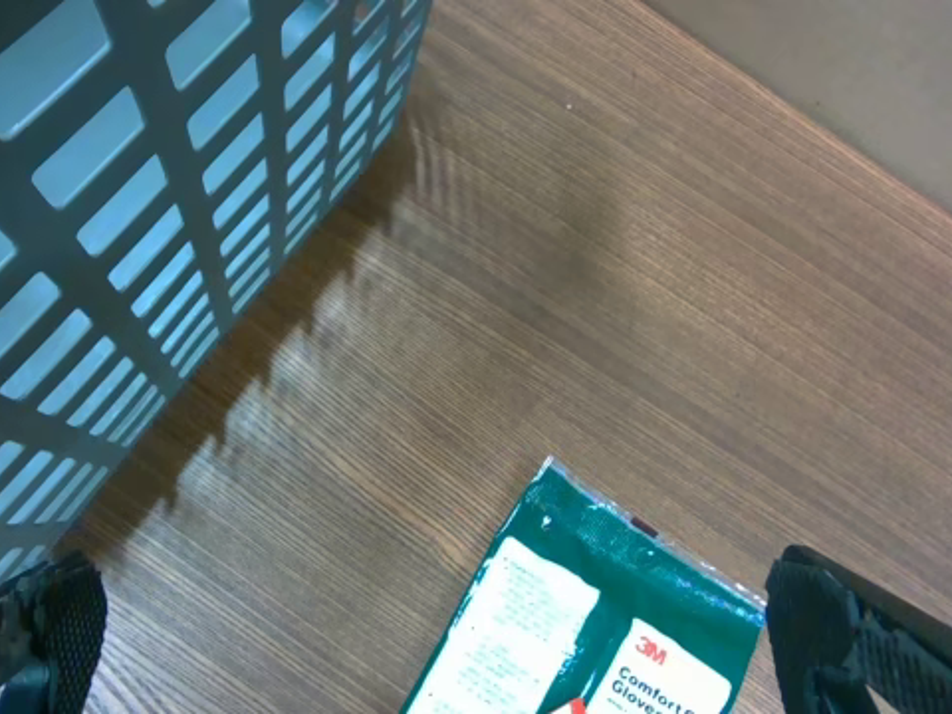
If you stood behind the camera looking the way it points, which hand would be on the side of the grey basket @ [84, 157]: left or right? left
Would you need to add to the grey basket @ [84, 157]'s x-coordinate to reach the centre's x? yes
